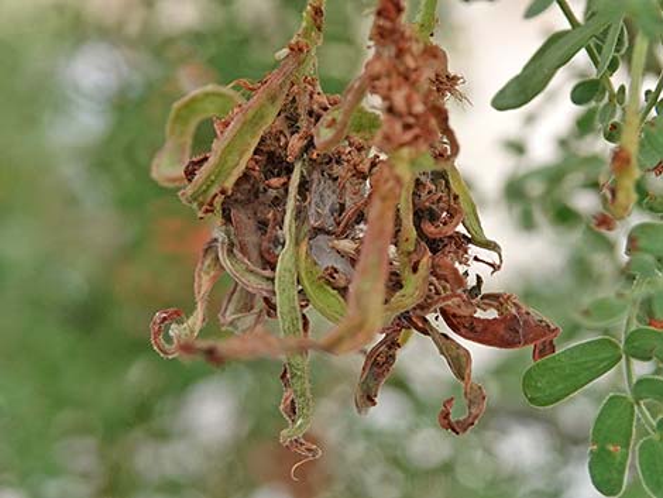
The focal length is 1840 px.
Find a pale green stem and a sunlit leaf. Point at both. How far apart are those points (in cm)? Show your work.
Pale green stem: at (629, 364), depth ≈ 36.6 cm
Sunlit leaf: at (550, 61), depth ≈ 35.1 cm
Offset in the image plane ≈ 6.1 cm
Depth offset = 36.6 − 35.1 = 1.5 cm
Straight-line distance = √(offset in the image plane² + depth offset²) = √(6.1² + 1.5²) = 6.3 cm
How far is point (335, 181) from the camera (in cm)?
34.0
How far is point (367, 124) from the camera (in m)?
0.327
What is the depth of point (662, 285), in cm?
34.4
